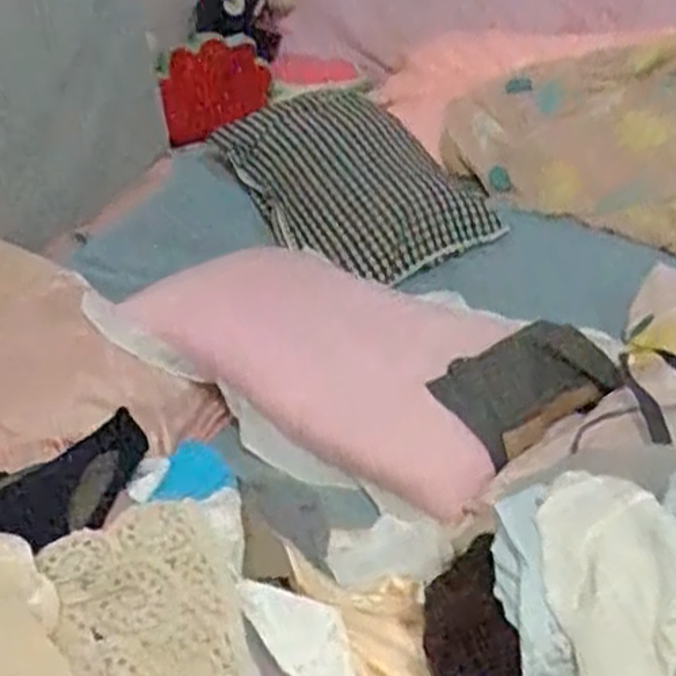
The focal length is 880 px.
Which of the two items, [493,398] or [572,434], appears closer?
[572,434]

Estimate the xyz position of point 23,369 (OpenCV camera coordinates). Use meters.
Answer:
(-0.425, 0.042, 1.209)

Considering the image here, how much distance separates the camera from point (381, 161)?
1981mm

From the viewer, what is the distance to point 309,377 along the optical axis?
143.9cm

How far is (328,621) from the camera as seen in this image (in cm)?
77.1

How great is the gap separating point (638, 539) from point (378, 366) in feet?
2.297

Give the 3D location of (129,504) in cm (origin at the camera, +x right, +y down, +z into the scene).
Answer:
(-19.8, 15.8, 85.0)

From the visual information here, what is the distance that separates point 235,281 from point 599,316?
2.232ft

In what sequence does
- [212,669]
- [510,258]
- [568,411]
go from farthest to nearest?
[510,258]
[568,411]
[212,669]

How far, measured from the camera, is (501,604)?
81.8 cm

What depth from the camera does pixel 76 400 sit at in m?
1.185

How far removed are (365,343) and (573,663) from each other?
2.538ft

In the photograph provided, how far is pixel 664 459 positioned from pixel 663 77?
1.081 metres

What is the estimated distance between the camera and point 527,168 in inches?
73.30

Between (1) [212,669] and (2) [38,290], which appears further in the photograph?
(2) [38,290]

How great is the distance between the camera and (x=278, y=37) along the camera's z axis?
251.3cm

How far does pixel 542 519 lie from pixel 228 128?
1.383m

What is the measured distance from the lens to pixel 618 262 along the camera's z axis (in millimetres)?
1665

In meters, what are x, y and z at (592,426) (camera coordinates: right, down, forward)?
(0.320, 0.110, 1.108)

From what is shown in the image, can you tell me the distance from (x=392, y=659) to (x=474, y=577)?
118 mm

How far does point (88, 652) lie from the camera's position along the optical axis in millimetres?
722

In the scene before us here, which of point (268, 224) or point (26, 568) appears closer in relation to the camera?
point (26, 568)

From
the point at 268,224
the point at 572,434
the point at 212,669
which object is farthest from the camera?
the point at 268,224
